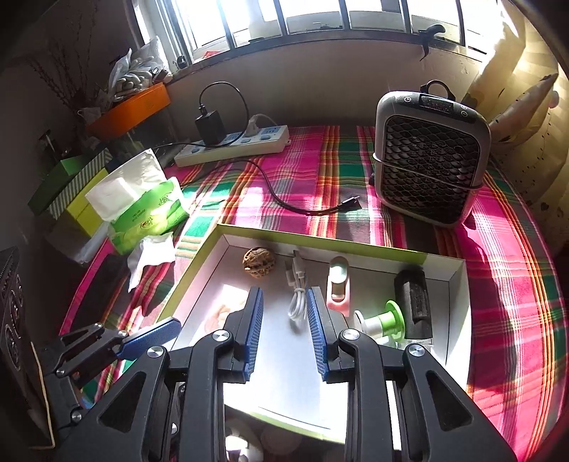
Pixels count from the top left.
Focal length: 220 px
(1) When you look at this picture and think about how far things are from the camera, which would you say is nearer, the point at (343, 75) or the point at (118, 356)?
Options: the point at (343, 75) | the point at (118, 356)
Solution: the point at (118, 356)
(2) Pick the farther one: the point at (240, 91) or the point at (368, 247).
Options: the point at (240, 91) | the point at (368, 247)
Solution: the point at (240, 91)
(3) Quick one: depth of the point at (124, 250)?
Options: 261 mm | 468 mm
Solution: 261 mm
(4) What's the depth of the point at (467, 257) in this frame?
Options: 85 mm | 166 mm
Solution: 166 mm
(5) Estimate how far the point at (118, 356) lies from the point at (240, 91) in the physical scene.
Options: 1184 mm | 815 mm | 1719 mm | 561 mm
Solution: 561 mm
